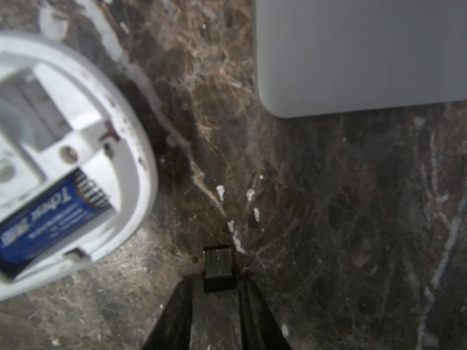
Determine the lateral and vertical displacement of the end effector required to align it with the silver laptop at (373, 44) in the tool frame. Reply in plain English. The alignment correction needed for the silver laptop at (373, 44) in the gripper's own frame is 5.5cm right and 9.3cm up.
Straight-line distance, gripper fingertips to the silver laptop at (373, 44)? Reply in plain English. From the fingertips, the distance to the silver laptop at (373, 44) comes to 11.0cm.
